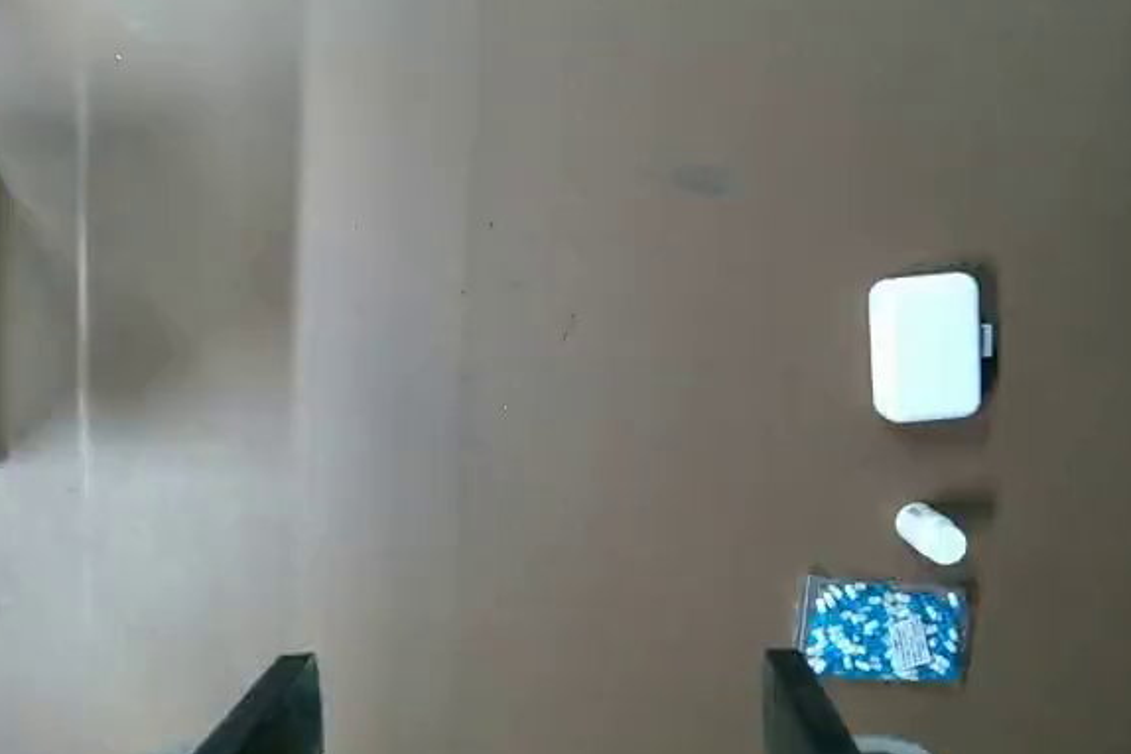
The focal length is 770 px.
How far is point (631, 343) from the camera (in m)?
0.59
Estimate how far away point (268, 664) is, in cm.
62.5
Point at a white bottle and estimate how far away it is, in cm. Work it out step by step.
Location: (927, 530)
Edge pixels: (901, 508), (962, 558)
Apparent span = sqrt((962 - 901)^2 + (558 - 508)^2) = 79 px
True span: about 5.9 cm
Depth = focal length * true span / apparent span = 770 * 5.9 / 79 = 57.5 cm
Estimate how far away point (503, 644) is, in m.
0.62
